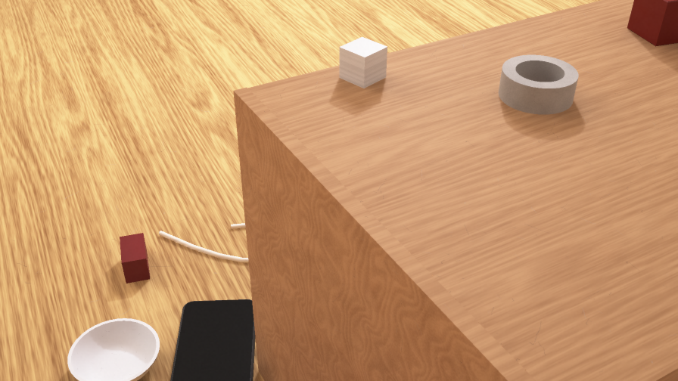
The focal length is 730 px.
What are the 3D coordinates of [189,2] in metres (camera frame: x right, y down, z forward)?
(-0.286, -0.360, 1.391)

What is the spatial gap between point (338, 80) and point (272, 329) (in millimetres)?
210

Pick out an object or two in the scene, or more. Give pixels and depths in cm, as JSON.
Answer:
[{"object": "bowl", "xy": [114, 351], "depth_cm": 67.8}, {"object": "cube", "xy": [362, 62], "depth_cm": 49.1}, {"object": "block", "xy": [134, 258], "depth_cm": 74.8}]

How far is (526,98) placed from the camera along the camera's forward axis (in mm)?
470

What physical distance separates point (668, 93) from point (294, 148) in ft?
0.863

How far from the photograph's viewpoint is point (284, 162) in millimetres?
449

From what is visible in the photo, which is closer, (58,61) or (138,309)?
(138,309)

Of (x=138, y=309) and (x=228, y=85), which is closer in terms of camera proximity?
(x=138, y=309)

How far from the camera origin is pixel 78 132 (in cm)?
100.3

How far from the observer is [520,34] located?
57.7 centimetres

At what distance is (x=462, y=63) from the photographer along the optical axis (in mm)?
534

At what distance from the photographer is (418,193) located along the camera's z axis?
0.402 meters

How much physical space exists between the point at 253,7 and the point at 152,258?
2.365 feet

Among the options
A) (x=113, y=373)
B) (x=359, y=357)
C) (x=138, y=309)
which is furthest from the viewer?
(x=138, y=309)

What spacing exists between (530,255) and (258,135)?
0.661ft

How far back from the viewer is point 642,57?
54.4 cm

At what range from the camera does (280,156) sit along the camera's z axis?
454 mm

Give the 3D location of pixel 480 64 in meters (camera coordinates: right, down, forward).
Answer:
(0.104, -0.092, 0.532)
